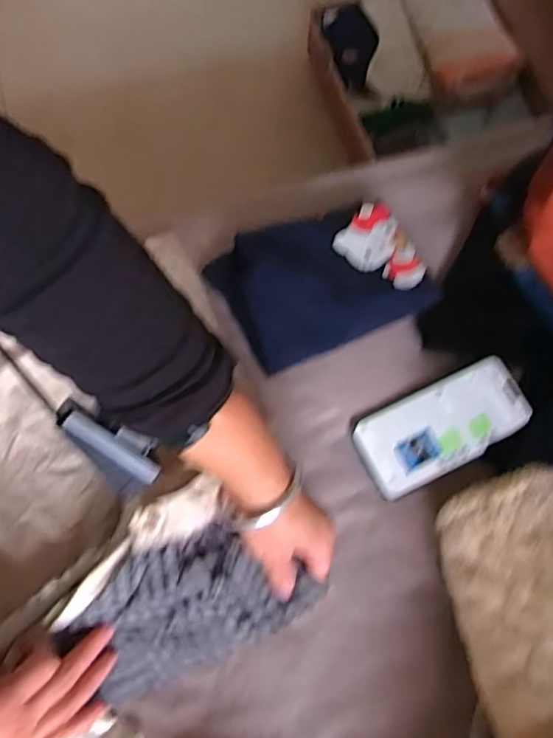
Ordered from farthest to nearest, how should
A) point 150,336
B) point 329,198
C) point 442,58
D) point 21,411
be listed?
point 442,58
point 329,198
point 21,411
point 150,336

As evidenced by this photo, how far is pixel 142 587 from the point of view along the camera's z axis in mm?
421

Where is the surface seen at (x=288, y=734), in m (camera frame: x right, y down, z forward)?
(0.010, 0.290, 0.449)

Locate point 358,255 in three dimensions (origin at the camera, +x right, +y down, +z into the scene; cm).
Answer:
(8.1, -11.2, 55.8)

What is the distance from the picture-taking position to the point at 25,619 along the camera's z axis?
42.2 centimetres

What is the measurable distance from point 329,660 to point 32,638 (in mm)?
234

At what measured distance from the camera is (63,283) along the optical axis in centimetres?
26.6

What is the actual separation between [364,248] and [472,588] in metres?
0.320

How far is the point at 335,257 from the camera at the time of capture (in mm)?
554

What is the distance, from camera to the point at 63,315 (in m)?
0.274

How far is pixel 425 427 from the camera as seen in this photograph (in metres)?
0.525

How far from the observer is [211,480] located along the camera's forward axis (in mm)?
428

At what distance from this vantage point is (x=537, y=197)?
46.2 centimetres

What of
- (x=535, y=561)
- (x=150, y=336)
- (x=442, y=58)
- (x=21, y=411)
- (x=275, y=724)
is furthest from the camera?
(x=442, y=58)

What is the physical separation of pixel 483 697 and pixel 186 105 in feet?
4.936

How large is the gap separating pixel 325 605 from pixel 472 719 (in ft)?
0.463

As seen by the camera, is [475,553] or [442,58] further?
[442,58]

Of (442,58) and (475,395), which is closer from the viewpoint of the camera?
(475,395)

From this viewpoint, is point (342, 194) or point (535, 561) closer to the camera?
point (535, 561)

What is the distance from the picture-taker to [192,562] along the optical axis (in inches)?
16.43

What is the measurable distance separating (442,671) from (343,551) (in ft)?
0.400

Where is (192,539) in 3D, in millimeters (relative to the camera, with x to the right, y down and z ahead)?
(-63, 126, 420)

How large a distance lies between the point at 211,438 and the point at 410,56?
1.171 meters
